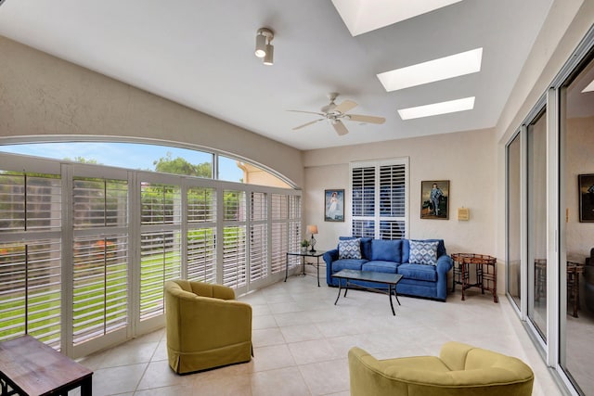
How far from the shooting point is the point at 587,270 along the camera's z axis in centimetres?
171

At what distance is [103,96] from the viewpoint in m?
2.94

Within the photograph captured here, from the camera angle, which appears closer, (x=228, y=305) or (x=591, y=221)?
(x=591, y=221)

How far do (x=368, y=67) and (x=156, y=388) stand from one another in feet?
11.3

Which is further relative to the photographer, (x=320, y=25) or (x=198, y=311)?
(x=198, y=311)

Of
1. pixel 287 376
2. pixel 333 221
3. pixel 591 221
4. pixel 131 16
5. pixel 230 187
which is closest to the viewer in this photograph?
pixel 591 221

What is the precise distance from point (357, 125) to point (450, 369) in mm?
3743

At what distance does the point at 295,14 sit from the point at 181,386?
10.1 feet

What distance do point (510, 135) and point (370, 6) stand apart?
305 cm

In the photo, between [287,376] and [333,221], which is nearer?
[287,376]

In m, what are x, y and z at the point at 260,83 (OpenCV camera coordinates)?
(-0.41, -1.27, 3.16)

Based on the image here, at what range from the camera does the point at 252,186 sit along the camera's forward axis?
17.1 feet

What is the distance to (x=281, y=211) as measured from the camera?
240 inches

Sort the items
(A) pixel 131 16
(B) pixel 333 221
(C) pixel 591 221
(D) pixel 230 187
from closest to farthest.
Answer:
(C) pixel 591 221
(A) pixel 131 16
(D) pixel 230 187
(B) pixel 333 221

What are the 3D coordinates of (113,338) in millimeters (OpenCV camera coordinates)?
(-1968, 1514, 3053)

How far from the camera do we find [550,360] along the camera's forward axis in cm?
216

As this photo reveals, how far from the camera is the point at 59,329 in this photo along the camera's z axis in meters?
2.62

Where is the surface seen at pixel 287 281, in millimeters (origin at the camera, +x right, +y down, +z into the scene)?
(-203, 1740, 5926)

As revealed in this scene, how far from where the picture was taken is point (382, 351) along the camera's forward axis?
3.00 meters

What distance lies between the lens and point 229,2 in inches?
74.7

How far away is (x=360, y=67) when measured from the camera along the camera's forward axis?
2.76 meters

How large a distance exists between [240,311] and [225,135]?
2804 mm

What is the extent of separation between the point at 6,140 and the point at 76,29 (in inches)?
42.8
